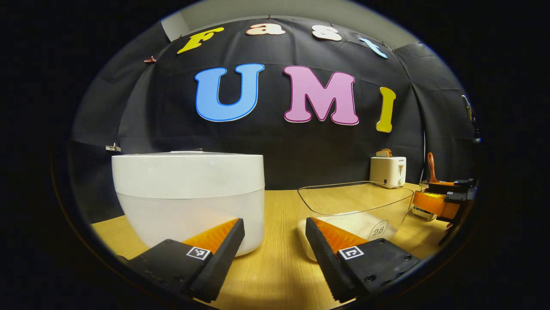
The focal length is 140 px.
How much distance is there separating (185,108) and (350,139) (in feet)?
2.527

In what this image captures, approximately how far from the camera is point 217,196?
0.418ft

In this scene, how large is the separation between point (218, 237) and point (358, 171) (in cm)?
67.9

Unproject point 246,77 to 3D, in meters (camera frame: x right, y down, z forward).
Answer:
(-0.119, -0.394, 0.479)

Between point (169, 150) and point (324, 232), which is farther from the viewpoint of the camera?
point (169, 150)

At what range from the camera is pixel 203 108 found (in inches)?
19.54

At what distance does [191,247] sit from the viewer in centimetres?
6.3

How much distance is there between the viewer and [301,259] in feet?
0.538

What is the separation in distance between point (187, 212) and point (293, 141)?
19.57 inches

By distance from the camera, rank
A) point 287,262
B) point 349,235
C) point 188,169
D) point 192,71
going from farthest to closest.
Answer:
1. point 192,71
2. point 287,262
3. point 188,169
4. point 349,235

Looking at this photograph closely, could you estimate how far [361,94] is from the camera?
48.4cm

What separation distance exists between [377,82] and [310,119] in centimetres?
46.1

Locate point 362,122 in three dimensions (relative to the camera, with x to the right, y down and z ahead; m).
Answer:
(0.405, -0.190, 0.520)

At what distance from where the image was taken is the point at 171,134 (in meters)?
0.513

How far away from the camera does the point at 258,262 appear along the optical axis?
158mm

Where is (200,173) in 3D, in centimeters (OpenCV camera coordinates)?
(-7.0, 1.5, 11.7)

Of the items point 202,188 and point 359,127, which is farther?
point 359,127

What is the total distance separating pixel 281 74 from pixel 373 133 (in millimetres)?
518

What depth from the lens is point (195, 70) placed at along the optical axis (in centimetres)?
46.0

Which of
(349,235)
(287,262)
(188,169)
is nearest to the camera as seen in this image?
(349,235)

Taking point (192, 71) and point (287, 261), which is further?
point (192, 71)

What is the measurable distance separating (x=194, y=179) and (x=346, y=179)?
660mm

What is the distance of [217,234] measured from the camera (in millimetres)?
100
